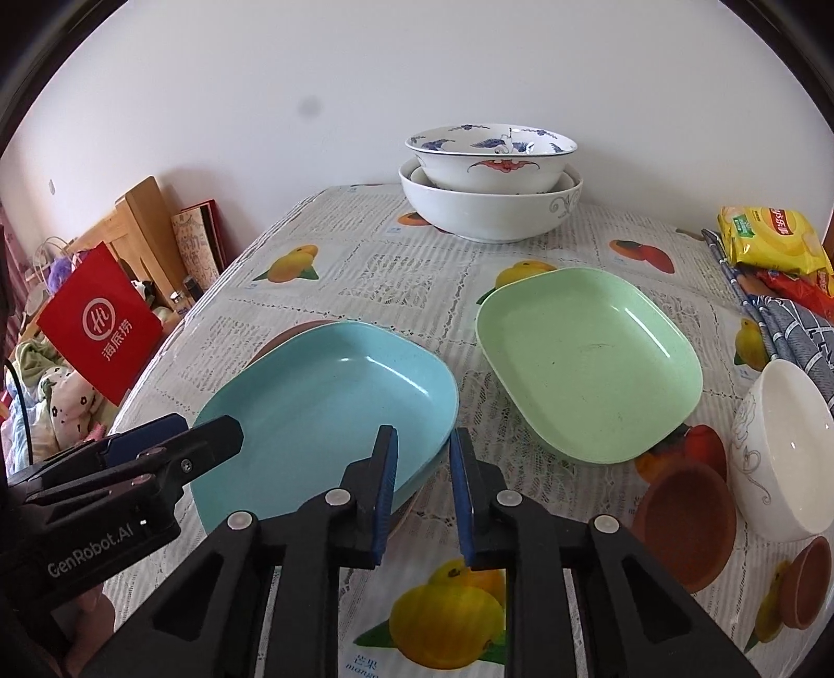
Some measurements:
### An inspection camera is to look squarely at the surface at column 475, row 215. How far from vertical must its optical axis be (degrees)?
72

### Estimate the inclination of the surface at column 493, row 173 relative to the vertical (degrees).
12

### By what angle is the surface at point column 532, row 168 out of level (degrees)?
69

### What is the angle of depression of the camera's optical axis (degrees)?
47

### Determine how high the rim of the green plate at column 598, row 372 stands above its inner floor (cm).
2.7

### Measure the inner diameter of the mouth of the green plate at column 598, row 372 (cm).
14.3

